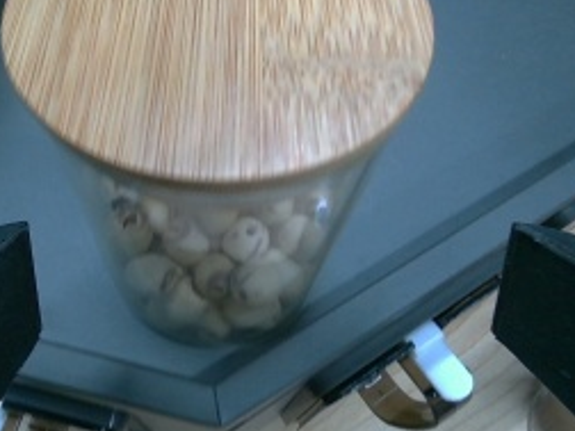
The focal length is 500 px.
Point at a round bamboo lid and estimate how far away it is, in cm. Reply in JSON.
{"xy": [220, 60], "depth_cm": 7.6}
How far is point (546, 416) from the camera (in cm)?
23.9
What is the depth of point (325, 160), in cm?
6.8
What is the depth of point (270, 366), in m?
0.120
